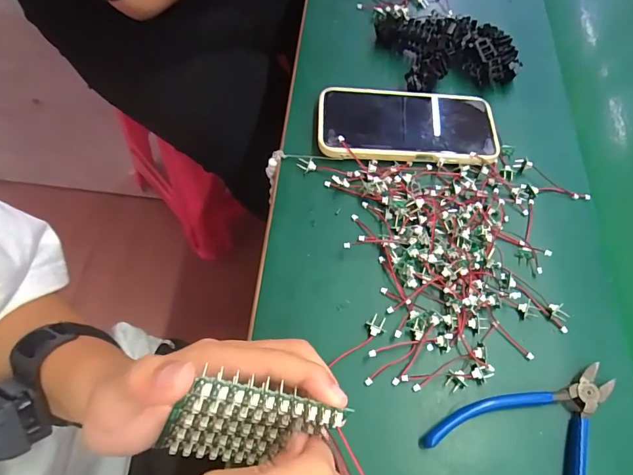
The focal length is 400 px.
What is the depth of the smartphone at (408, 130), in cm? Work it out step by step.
Edges: (317, 123), (496, 130)
Real size across the view: about 17.0 cm
Size in pixels = sqrt((496 - 317)^2 + (130 - 123)^2) = 179 px
Depth = focal length * real size / size in pixels = 400 * 17.0 / 179 = 38.0 cm
